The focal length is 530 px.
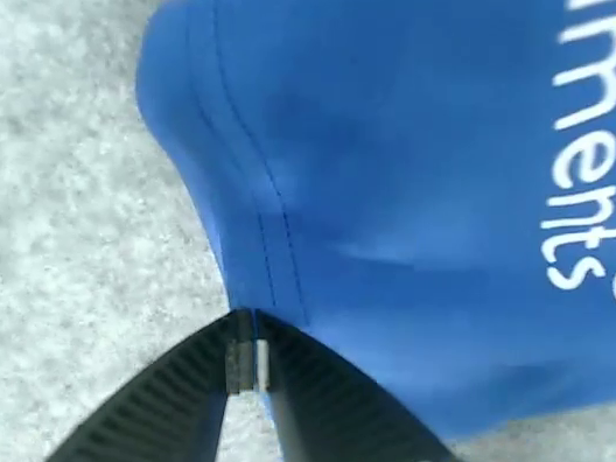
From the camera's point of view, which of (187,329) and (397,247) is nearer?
(397,247)

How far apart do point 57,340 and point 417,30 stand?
13.5 centimetres

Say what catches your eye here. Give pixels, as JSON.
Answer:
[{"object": "white lettering", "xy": [599, 163]}]

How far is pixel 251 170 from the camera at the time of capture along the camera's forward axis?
126mm

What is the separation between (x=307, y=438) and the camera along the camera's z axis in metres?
0.089

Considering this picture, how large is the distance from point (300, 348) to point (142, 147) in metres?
0.064

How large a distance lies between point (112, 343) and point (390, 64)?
0.384ft

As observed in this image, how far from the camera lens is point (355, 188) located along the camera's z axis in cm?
13.1

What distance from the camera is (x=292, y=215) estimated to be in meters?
0.132

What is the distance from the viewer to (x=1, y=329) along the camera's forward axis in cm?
15.6

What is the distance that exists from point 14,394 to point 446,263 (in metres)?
0.145

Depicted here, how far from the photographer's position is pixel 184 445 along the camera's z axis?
87 mm

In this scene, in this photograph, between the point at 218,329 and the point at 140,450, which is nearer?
the point at 140,450

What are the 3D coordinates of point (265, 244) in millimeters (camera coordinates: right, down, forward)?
(-11, 3, 134)

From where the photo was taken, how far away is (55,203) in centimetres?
13.7

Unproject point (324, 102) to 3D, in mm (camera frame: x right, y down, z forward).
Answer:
(4, -29, 121)

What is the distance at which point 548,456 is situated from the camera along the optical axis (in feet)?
0.708

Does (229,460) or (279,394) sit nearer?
(279,394)
